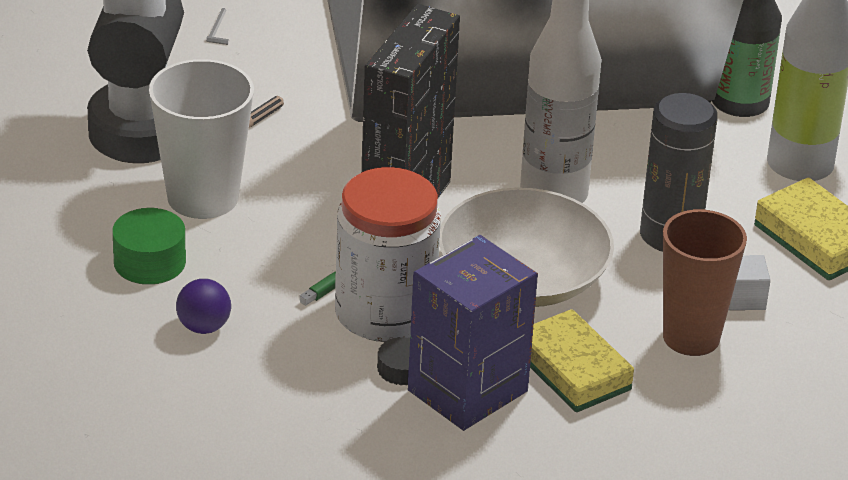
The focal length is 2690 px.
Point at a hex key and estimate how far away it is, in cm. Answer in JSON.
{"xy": [215, 29], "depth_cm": 250.6}
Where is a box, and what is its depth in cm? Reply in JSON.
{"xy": [413, 97], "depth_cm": 218.3}
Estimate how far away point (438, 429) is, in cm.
208.9
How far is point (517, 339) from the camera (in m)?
2.078
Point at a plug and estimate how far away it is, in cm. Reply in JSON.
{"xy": [319, 289], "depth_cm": 220.2}
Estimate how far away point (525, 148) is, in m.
2.299
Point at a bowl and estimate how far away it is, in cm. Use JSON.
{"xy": [536, 236], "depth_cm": 227.1}
